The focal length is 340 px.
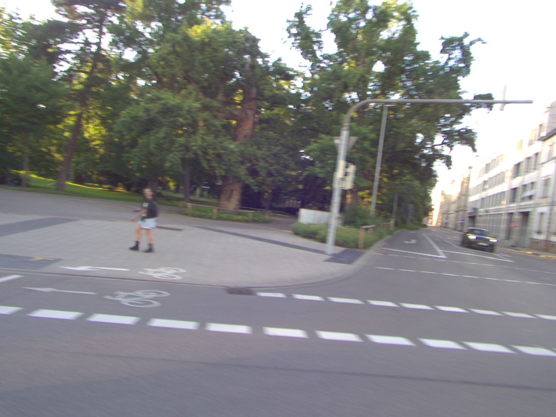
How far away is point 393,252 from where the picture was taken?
15379mm

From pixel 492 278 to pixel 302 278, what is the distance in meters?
7.01

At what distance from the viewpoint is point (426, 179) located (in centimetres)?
3071

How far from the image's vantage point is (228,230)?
53.1 ft

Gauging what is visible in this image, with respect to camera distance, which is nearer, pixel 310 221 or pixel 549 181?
pixel 310 221

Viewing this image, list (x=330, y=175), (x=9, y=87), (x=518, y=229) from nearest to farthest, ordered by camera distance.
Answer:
(x=330, y=175) < (x=9, y=87) < (x=518, y=229)

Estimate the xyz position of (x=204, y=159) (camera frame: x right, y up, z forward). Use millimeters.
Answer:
(-4304, 2757, 20443)

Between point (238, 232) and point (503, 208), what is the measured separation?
51872 millimetres

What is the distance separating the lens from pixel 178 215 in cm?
2229

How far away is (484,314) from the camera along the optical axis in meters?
6.36

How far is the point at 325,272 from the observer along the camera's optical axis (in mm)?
8819

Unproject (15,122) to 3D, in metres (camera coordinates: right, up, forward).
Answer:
(-18.17, 5.76, 24.40)

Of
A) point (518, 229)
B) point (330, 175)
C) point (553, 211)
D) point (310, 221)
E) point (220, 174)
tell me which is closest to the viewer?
point (330, 175)

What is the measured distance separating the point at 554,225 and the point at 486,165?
42.6m

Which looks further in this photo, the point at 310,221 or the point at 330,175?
the point at 310,221

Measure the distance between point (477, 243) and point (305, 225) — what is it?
12470 mm

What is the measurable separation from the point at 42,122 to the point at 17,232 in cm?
2075

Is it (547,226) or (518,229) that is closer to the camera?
(547,226)

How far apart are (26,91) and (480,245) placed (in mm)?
33805

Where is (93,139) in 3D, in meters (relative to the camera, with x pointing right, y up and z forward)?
(-25.44, 9.11, 48.15)

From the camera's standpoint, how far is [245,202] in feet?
171

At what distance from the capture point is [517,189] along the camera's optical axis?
47.5 meters

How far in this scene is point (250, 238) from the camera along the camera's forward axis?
14.1 m
